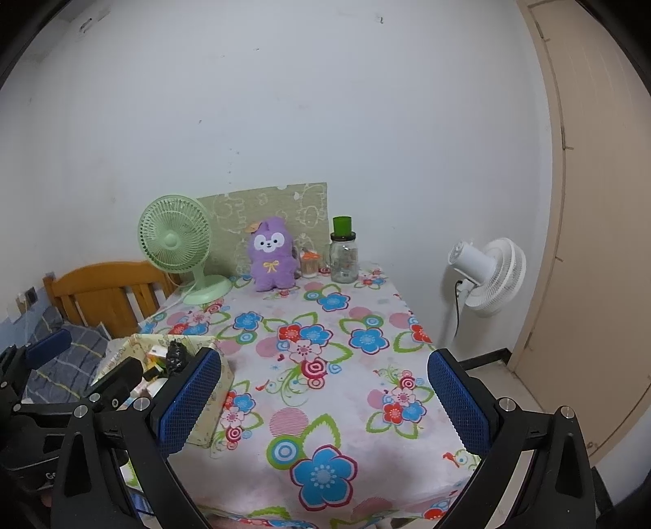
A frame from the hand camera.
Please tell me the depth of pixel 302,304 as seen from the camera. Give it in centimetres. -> Somewhere near 63.4 centimetres.
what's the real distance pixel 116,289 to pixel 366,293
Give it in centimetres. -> Best guess: 97.0 centimetres.
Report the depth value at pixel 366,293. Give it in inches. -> 26.0 inches or so.
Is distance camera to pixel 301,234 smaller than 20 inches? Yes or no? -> No.
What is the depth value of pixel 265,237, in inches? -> Approximately 28.3 inches.
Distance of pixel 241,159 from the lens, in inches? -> Depth: 26.8 inches.
